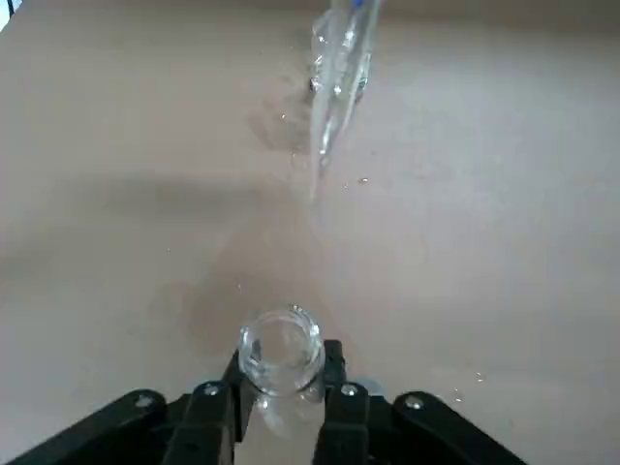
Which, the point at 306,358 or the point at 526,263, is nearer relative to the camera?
the point at 306,358

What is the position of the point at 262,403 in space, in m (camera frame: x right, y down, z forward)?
(-0.018, 0.059, 0.132)

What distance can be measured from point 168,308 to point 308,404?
0.184m

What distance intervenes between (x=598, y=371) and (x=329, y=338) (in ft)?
0.629

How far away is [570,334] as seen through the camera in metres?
0.276

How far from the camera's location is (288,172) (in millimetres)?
344

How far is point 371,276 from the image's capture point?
29.9 cm

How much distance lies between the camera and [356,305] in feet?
0.946

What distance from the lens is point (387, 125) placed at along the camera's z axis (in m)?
0.368

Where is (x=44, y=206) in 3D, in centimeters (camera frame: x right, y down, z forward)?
(-23.8, -2.8, 33.1)

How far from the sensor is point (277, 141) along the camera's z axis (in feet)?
1.181

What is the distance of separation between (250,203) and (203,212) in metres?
0.041

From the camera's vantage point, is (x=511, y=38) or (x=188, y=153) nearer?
(x=188, y=153)

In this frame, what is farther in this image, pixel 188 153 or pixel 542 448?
pixel 188 153

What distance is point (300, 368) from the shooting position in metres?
0.115

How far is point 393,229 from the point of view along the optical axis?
0.317 m

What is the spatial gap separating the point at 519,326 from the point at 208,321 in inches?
9.20
